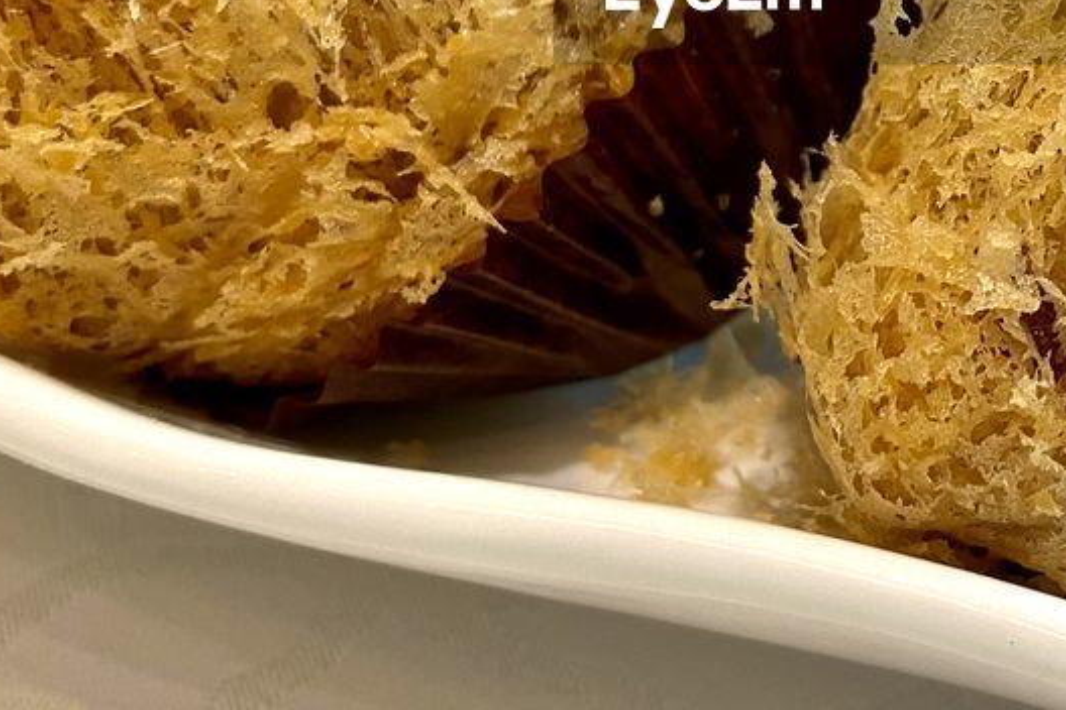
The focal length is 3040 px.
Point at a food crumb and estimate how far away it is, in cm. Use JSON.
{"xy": [715, 436], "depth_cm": 17.4}
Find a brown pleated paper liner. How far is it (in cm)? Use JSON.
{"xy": [661, 168], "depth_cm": 16.9}
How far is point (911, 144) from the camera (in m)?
0.159
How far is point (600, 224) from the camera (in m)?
0.167
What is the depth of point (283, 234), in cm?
16.3
